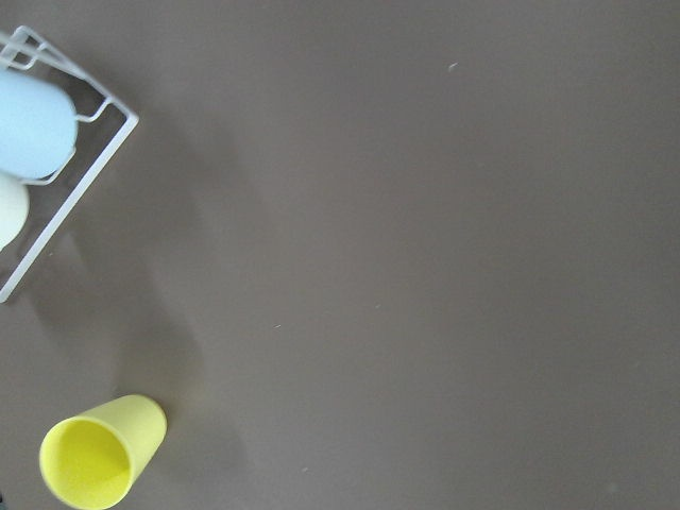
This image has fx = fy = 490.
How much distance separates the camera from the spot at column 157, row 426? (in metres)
0.433 m
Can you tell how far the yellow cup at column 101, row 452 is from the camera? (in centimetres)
43.1 cm
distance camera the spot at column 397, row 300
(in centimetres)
42.2 cm
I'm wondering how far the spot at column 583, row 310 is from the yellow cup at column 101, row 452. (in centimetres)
42.9 cm
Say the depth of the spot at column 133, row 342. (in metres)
0.449 m
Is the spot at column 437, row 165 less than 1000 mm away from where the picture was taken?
yes
